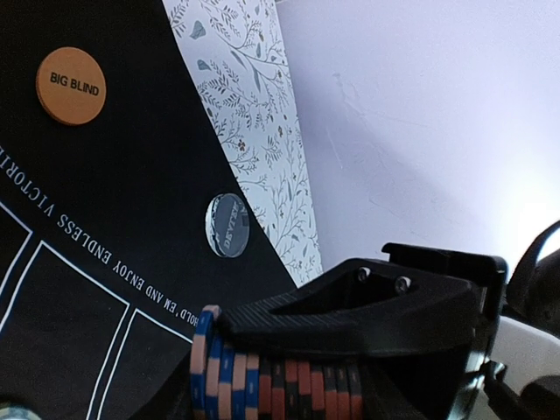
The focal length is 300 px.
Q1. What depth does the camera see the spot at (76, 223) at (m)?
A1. 0.138

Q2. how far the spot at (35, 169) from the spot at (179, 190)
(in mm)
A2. 116

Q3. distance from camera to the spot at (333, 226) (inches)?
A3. 23.8

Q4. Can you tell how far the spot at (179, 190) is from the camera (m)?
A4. 0.221

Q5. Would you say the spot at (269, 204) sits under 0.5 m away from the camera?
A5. Yes.

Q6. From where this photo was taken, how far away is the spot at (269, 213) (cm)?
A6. 37.6

